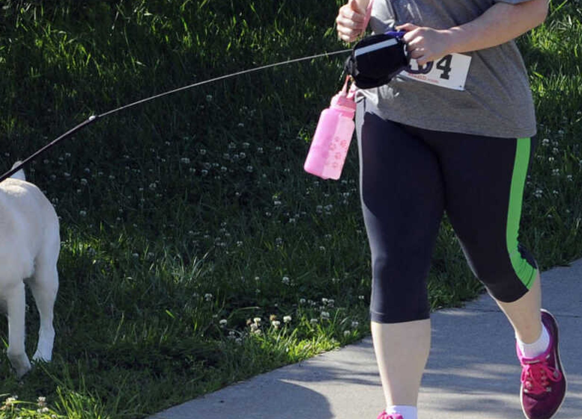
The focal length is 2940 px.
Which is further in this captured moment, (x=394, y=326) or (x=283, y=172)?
(x=283, y=172)

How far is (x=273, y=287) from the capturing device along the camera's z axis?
11.2 m

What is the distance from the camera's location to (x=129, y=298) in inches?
435

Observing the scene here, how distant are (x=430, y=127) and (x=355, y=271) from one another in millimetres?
3851

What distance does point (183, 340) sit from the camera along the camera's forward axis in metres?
10.00

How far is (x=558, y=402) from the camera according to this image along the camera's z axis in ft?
28.3

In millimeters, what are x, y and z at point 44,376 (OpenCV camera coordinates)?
(-797, 542, 9499)

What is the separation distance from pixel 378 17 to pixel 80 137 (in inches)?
269

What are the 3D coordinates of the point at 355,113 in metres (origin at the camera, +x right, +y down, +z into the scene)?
(0.18, -0.27, 8.20)

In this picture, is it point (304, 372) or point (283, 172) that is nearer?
point (304, 372)

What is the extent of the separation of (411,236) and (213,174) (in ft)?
20.9

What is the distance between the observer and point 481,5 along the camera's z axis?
7.75m

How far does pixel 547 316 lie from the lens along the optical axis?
8.84 m

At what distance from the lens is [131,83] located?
16.0 m

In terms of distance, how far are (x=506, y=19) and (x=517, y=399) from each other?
1.91 metres

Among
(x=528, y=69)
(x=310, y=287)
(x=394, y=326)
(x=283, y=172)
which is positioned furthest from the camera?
(x=528, y=69)

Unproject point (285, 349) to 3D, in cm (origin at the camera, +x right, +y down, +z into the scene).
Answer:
(-2, 47, 995)

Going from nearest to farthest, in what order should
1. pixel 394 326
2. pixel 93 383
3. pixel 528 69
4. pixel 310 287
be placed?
1. pixel 394 326
2. pixel 93 383
3. pixel 310 287
4. pixel 528 69

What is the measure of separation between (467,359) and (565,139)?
502cm

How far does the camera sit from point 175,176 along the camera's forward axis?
45.4ft

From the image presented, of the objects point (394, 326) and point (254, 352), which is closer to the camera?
point (394, 326)

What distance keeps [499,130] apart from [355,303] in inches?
128

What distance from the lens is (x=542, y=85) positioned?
15.9 metres
